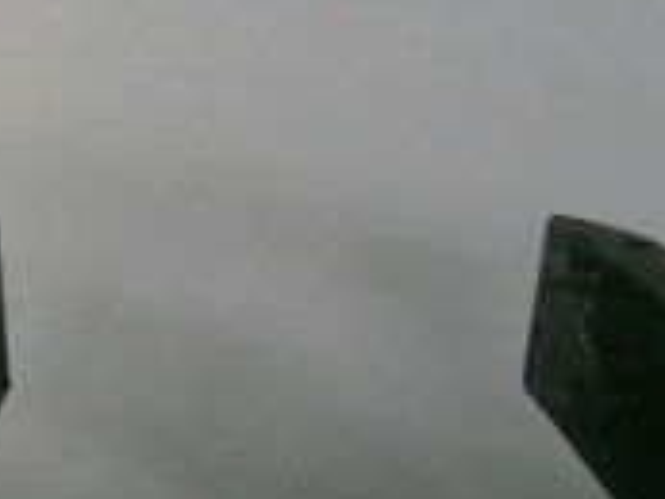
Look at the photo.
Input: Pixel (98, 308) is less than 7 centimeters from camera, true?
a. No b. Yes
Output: a
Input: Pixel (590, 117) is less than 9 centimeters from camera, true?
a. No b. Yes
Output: a
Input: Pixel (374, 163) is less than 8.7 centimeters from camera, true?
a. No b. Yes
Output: a
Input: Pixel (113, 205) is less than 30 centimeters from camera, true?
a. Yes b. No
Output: a
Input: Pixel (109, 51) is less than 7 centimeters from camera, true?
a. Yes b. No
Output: b
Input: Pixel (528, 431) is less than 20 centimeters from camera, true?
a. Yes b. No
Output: a
